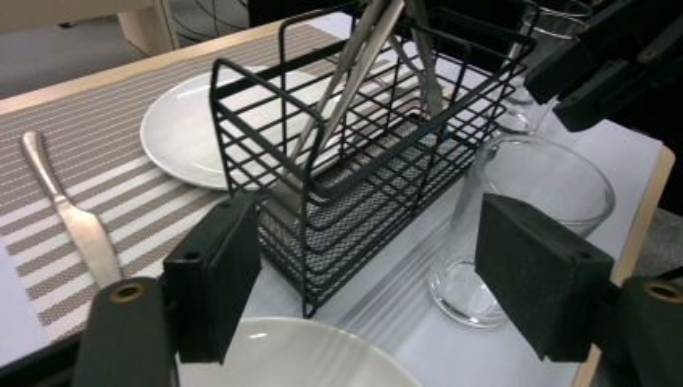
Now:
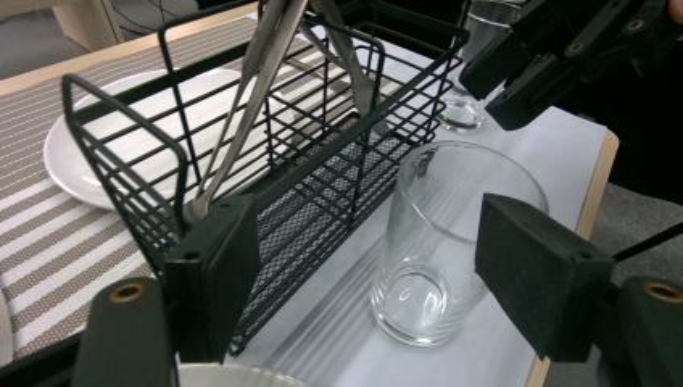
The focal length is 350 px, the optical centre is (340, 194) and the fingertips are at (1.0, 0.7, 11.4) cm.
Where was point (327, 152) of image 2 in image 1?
[405, 142]
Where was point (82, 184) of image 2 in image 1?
[173, 162]
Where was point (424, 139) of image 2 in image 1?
[481, 141]
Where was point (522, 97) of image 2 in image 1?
[591, 99]
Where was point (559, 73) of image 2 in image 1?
[630, 78]
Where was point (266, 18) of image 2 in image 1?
[366, 17]
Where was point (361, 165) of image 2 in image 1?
[433, 154]
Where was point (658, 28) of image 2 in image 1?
out of view
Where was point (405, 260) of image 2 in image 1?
[462, 249]
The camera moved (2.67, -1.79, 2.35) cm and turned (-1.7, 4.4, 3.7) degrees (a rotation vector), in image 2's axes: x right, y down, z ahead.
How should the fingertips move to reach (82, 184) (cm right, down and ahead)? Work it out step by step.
Same point in image 1: (173, 162)
Lens distortion: small
Corrected for the turn = (173, 162) rotated by (1.7, -4.4, -3.7) degrees = (136, 162)
Parallax in x = 136 - 82 = 54 px
Pixels from centre = 136 - 340 = -204 px
Depth = (focal length · move right - pixels from centre · move ahead) / parallax = (350 · 2.67 - (-204) · 2.35) / 54 = (934.5 - (-479.4)) / 54 = 1413.9 / 54 = 26.2 cm
Right of the camera ≈ -19.5 cm
Down from the camera ≈ -0.8 cm
Offset = (right, down, depth) - fingertips = (-19.5, -0.8, 26.2) - (1.0, 0.7, 11.4) = (-20.5, -1.5, 14.8) cm
Between the fingers? no
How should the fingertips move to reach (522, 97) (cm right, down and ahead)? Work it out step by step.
Same point in image 1: (591, 99)
Lens distortion: small
Corrected for the turn = (591, 99) rotated by (1.7, -4.4, -3.7) degrees = (548, 78)
Parallax in x = 548 - 522 = 26 px
Pixels from centre = 548 - 340 = 208 px
Depth = (focal length · move right - pixels from centre · move ahead) / parallax = (350 · 2.67 - 208 · 2.35) / 26 = (934.5 - 488.8) / 26 = 445.7 / 26 = 17.1 cm
Right of the camera = (x - centre x) · depth / focal length = (522 - 340) · 17.1 / 350 = 8.9 cm
Down from the camera = (y - centre y) · depth / focal length = (97 - 194) · 17.1 / 350 = -4.7 cm
Offset = (right, down, depth) - fingertips = (8.9, -4.7, 17.1) - (1.0, 0.7, 11.4) = (7.9, -5.4, 5.7) cm
Between the fingers? no
